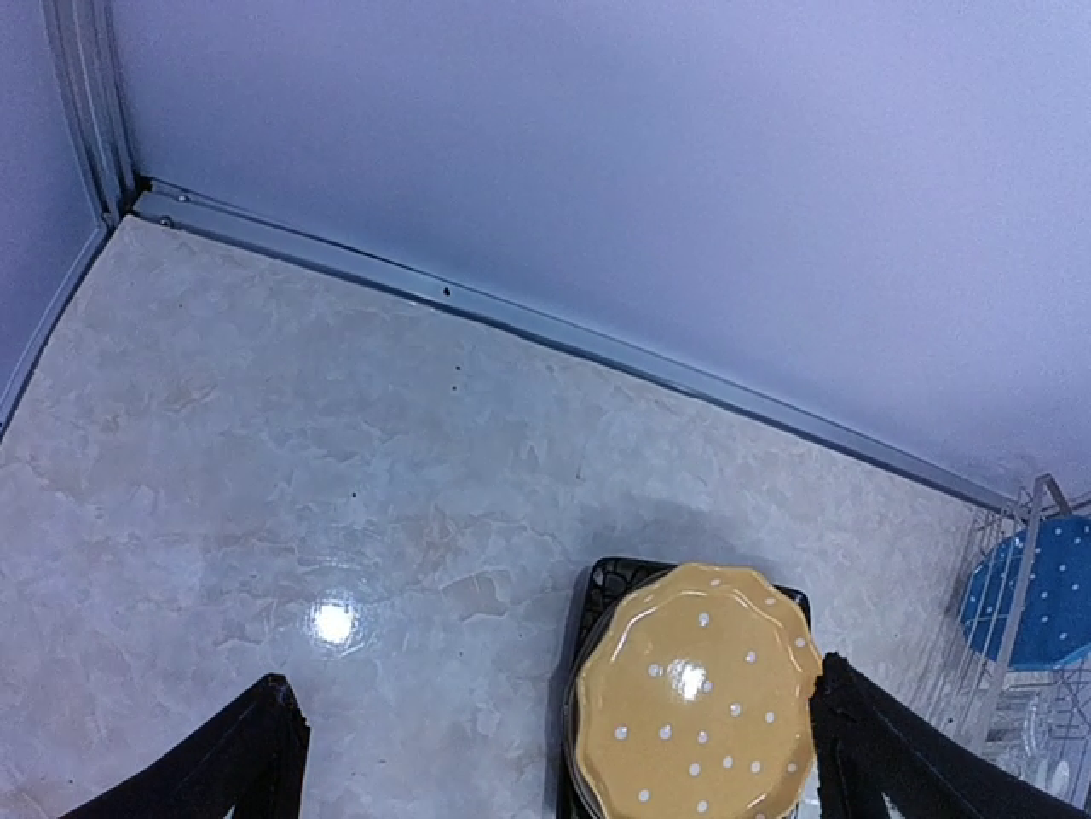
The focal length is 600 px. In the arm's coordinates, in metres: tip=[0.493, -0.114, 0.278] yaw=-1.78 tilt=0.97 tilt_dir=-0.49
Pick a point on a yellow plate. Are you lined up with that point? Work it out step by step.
Yellow plate: at (694, 686)
Spot straight below the gripper: (383, 690)
Offset right in the image ≈ 0.186 m
Offset up in the image ≈ 0.000 m
Image right, in the arm's axes = (cos(yaw), sin(yaw)) = (cos(-1.78), sin(-1.78)) = (-0.208, -0.978)
Image up, in the arm's axes = (-sin(yaw), cos(yaw)) = (0.978, -0.208)
Move = offset right · image right + offset up · image up = 0.186 · (-0.208, -0.978) + 0.000 · (0.978, -0.208) = (-0.039, -0.182) m
Goal = tip + move = (0.493, -0.114) + (-0.039, -0.182) = (0.454, -0.296) m
Length of the move = √((-0.039)² + (-0.182)²) = 0.186 m
Lined up (within 0.02 m)? 0.186 ≥ 0.02, so no
